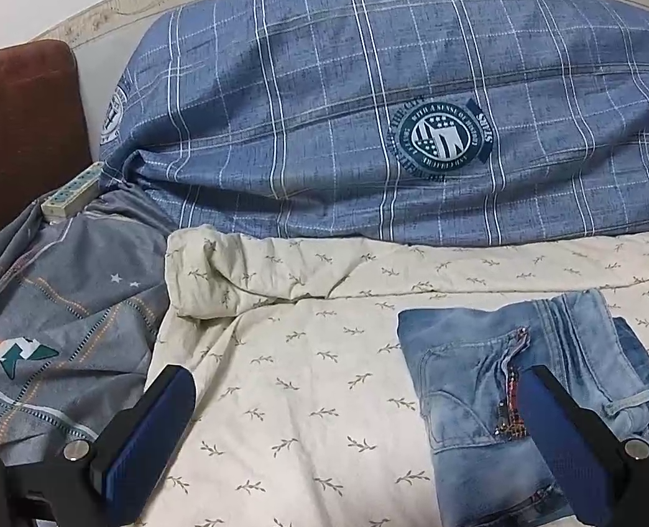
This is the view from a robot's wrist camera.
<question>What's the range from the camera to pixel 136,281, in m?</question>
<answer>0.465m</answer>
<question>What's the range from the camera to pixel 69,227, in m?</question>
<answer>0.480m</answer>
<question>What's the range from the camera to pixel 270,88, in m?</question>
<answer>0.544m</answer>
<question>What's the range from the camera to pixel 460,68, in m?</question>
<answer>0.496m</answer>
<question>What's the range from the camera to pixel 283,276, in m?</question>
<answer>0.504m</answer>
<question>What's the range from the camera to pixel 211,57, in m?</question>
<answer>0.524m</answer>
